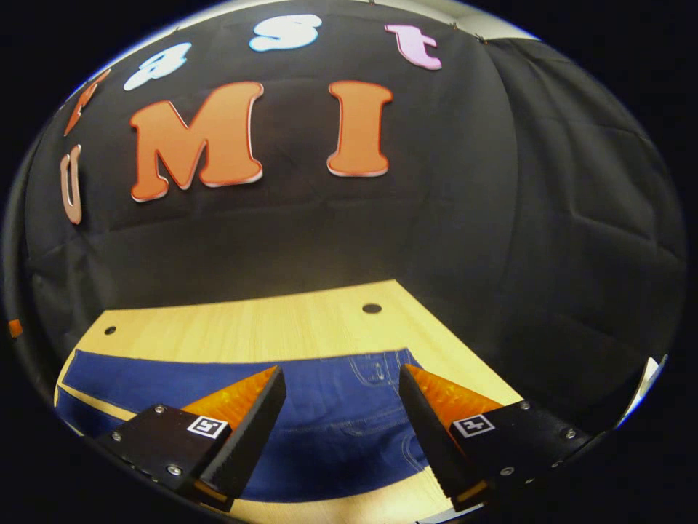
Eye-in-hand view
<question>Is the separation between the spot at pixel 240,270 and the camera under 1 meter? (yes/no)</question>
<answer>Yes.</answer>
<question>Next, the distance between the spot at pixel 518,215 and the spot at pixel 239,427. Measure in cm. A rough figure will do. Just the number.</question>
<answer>86</answer>
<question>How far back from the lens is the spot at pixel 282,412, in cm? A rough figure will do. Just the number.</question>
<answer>30</answer>
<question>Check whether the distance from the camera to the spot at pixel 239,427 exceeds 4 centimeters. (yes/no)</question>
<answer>Yes.</answer>
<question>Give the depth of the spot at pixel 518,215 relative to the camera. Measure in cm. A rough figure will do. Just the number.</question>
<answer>61</answer>
